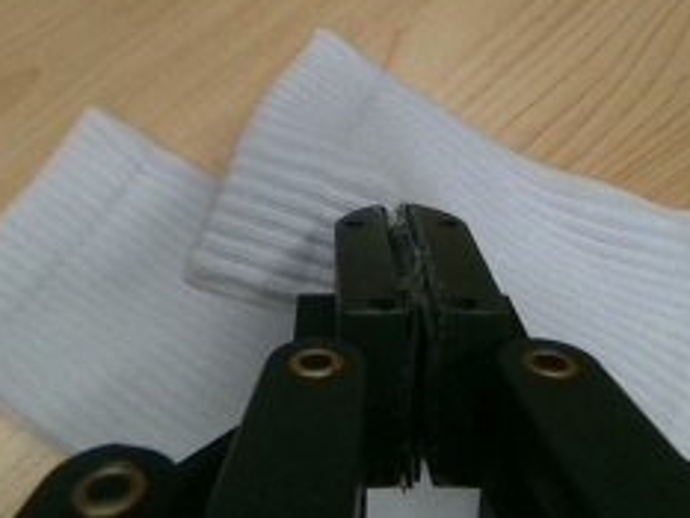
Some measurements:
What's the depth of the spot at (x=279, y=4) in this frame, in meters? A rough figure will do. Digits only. 0.19
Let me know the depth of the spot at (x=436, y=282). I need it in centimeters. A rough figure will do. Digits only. 9
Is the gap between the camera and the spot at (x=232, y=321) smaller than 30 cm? Yes.
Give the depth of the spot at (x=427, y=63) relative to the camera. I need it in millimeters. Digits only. 181
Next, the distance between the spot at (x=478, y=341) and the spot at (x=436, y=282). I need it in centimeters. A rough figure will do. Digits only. 1
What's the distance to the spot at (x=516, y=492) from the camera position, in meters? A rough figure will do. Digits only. 0.07
